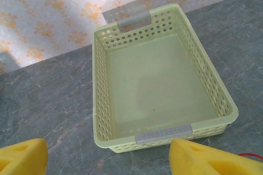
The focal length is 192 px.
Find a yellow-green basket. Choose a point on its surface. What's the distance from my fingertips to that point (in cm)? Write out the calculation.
Where the fingertips would meet: pixel (108, 147), depth ≈ 9.3 cm
Yellow-green basket: pixel (98, 83), depth ≈ 38.8 cm
Forward = object depth - fingertip depth = 38.8 - 9.3 = 29.5 cm
Right of the fingertips ≈ -1.9 cm
Down from the fingertips ≈ -2.1 cm
Distance = √(forward² + right² + down²) = √(29.5² + (-1.9)² + (-2.1)²) = 29.6 cm
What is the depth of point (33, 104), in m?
0.510
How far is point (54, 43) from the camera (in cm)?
57.1
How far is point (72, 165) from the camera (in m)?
0.375
